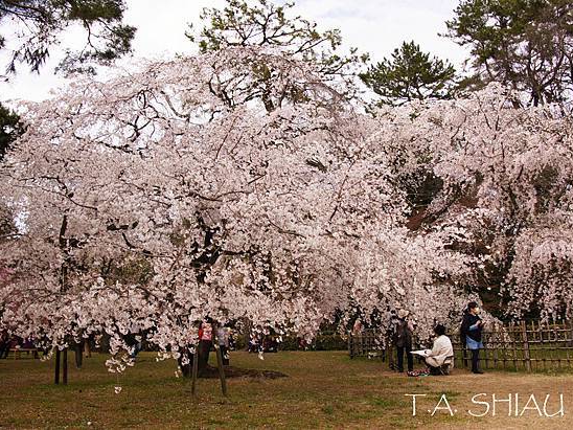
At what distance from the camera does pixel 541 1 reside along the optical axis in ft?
87.4

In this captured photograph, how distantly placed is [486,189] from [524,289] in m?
2.48

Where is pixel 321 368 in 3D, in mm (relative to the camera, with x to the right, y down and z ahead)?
(909, 3992, 17107)

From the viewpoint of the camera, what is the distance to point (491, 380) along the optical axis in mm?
12017

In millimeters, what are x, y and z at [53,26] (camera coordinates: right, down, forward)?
(-4107, -3322, 11566)

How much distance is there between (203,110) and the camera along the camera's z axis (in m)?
14.0

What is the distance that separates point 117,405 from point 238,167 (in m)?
4.11

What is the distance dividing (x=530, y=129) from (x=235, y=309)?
10104 millimetres

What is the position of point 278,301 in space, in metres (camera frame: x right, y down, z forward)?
(-0.12, 1.35, 10.26)

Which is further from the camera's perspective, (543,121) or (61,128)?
(543,121)

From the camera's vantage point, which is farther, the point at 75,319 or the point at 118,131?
the point at 118,131

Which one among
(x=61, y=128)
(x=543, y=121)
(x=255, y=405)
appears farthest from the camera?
(x=543, y=121)

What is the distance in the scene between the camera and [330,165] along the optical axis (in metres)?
13.2

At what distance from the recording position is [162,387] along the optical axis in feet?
39.4

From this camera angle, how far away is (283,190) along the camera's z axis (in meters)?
10.3

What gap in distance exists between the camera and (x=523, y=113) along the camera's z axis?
1647cm

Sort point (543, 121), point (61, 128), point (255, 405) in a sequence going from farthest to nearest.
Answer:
point (543, 121), point (61, 128), point (255, 405)

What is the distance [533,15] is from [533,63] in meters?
3.32

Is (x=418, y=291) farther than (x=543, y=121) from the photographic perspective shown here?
No

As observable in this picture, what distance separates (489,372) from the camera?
13.7m

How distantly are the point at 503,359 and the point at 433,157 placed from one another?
5.97 meters

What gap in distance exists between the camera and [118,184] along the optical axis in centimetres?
1049

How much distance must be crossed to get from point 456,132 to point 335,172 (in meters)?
6.44
